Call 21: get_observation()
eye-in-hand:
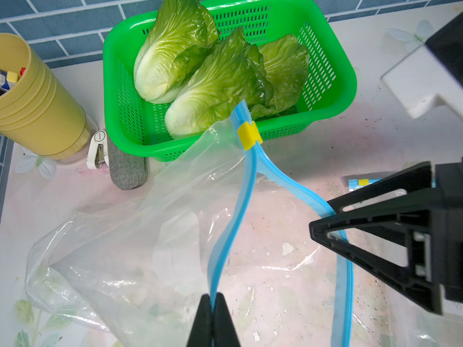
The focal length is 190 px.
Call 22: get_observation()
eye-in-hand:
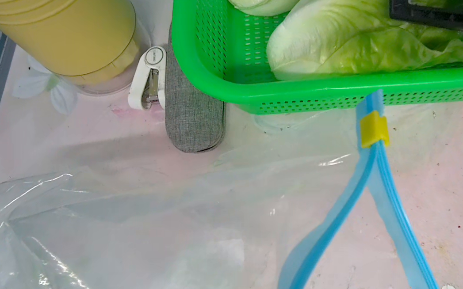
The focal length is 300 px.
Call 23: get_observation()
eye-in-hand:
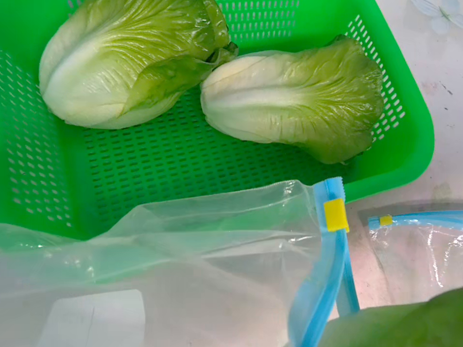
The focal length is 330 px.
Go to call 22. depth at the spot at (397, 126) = 0.30 m
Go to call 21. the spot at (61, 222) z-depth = 0.31 m
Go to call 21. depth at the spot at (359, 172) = 0.37 m
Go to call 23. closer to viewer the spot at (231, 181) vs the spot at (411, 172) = the spot at (411, 172)
